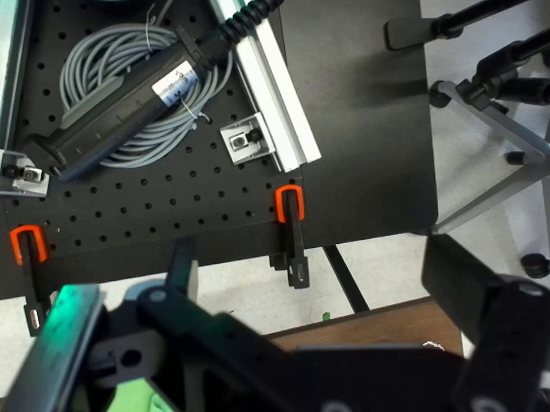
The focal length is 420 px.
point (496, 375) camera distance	0.08 m
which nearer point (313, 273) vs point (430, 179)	Point (430, 179)
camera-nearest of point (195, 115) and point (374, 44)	Point (195, 115)
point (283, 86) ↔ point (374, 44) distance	0.14 m
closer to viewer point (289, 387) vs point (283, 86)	Point (289, 387)
